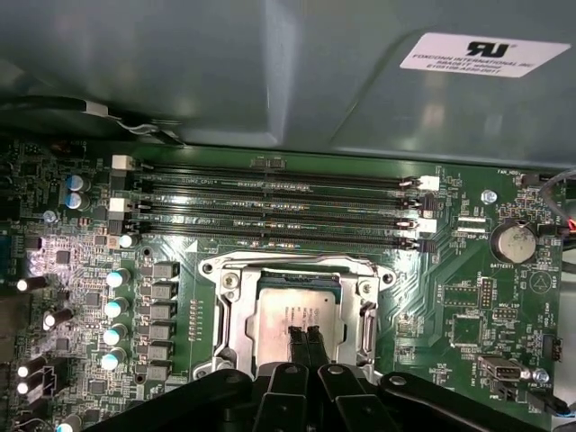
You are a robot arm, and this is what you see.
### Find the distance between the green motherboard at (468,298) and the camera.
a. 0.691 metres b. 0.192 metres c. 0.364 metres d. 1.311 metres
b

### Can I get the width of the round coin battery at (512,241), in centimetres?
2.3 centimetres.

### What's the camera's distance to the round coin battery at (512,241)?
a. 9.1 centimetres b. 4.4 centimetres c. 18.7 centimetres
c

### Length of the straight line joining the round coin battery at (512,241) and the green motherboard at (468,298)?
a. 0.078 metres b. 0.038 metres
b

